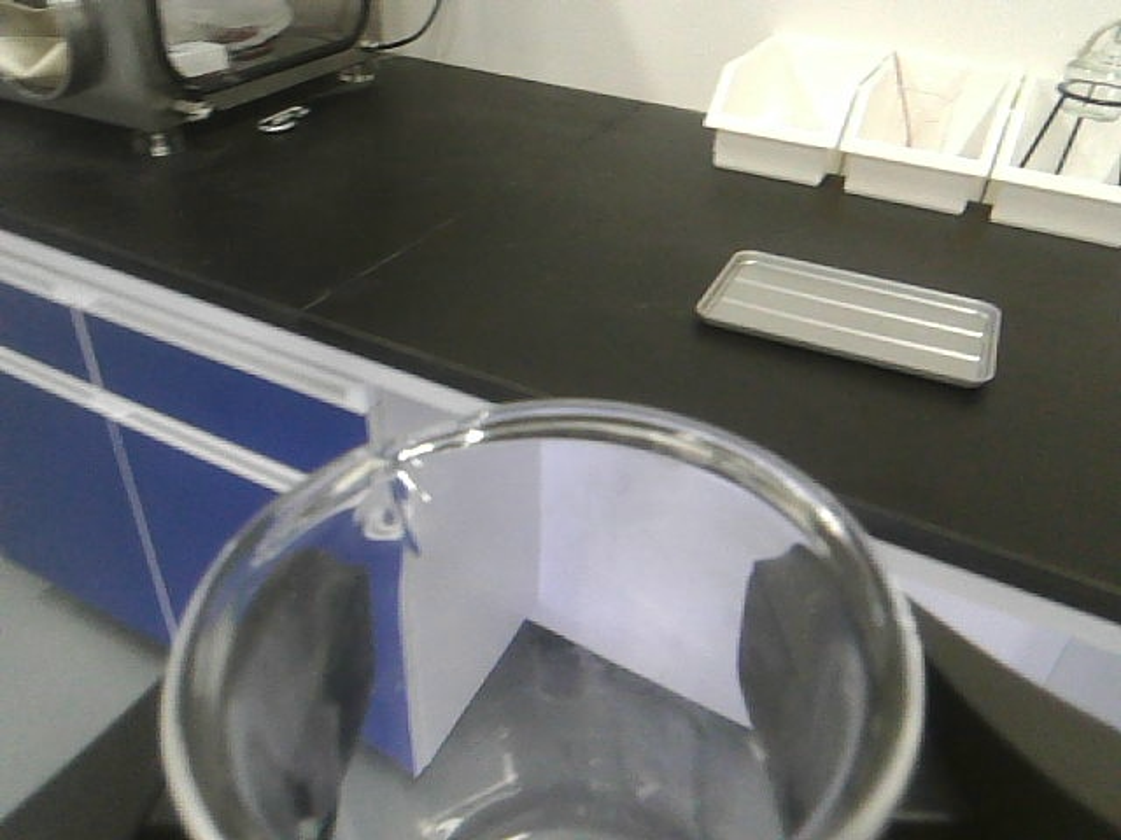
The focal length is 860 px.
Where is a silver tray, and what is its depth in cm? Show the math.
Position in the image: (894, 324)
Edges: (713, 284), (995, 348)
Size in pixels = √((995 − 713)² + (348 − 284)²) = 289 px
Physical size ≈ 23.7 cm
Depth = focal length × physical size ÷ size in pixels = 860 × 23.7 ÷ 289 = 70.5 cm
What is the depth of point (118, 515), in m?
1.136
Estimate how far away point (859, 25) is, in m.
1.117
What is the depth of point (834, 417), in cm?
64.2
